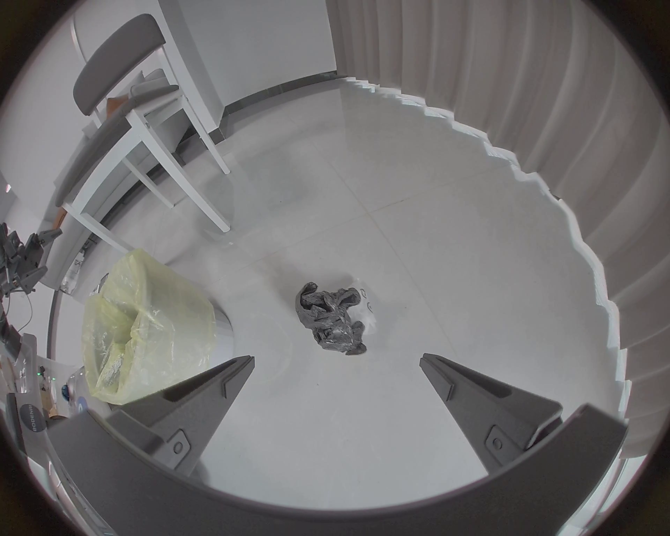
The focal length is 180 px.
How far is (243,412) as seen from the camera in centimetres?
30.4

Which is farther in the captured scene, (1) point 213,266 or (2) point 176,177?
(1) point 213,266

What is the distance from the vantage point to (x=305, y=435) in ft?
0.901

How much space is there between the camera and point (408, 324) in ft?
1.113

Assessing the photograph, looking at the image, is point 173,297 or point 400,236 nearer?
point 173,297

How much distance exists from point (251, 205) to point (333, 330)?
20.01 inches

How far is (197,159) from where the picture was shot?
2.804 feet

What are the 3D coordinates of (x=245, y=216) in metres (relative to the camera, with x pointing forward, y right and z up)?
(0.538, -0.284, 0.170)

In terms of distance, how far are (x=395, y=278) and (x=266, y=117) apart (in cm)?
129.9

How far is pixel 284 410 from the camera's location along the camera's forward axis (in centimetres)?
30.0

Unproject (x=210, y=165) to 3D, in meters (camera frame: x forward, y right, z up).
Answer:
(0.763, -0.648, 0.543)

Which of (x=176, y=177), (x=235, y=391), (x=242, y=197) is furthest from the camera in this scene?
(x=242, y=197)

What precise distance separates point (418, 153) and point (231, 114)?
1.725 m

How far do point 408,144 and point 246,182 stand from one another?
0.645 meters

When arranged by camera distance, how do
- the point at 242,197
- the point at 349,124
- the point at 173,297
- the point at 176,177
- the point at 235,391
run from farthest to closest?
the point at 349,124 → the point at 242,197 → the point at 176,177 → the point at 173,297 → the point at 235,391

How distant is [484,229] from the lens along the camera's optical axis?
39.4 centimetres

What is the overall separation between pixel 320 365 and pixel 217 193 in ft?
2.390

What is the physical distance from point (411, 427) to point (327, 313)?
0.288m

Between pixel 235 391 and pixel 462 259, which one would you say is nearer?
pixel 235 391

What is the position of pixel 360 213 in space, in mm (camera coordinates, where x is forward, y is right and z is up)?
(472, 73, 150)

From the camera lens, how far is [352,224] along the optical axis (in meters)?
0.460

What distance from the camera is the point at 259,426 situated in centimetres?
28.9

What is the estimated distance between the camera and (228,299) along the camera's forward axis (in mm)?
421
